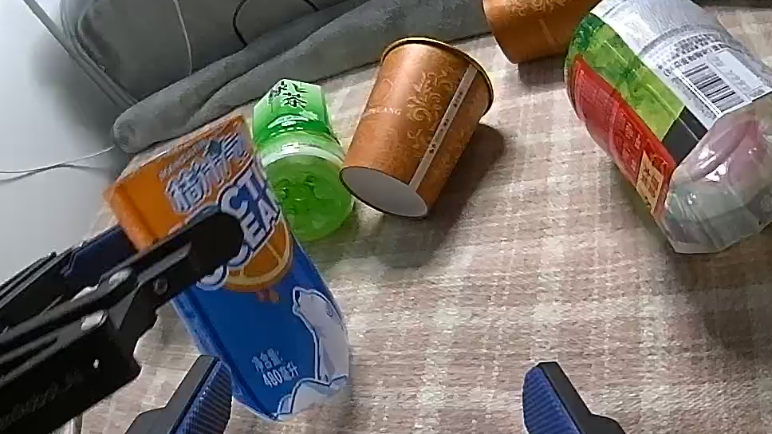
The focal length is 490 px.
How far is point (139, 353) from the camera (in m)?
0.32
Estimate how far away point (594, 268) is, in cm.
19.6
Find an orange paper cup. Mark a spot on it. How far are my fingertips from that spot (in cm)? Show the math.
Where the fingertips would meet: at (378, 374), depth ≈ 12.9 cm
Orange paper cup: at (430, 96), depth ≈ 24.4 cm
Forward = object depth − fingertip depth = 24.4 − 12.9 = 11.5 cm
Right of the fingertips ≈ 2.7 cm
Down from the fingertips ≈ -10.9 cm
Total distance = √(forward² + right² + down²) = √(11.5² + 2.7² + (-10.9)²) = 16.1 cm
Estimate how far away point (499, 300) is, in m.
0.21
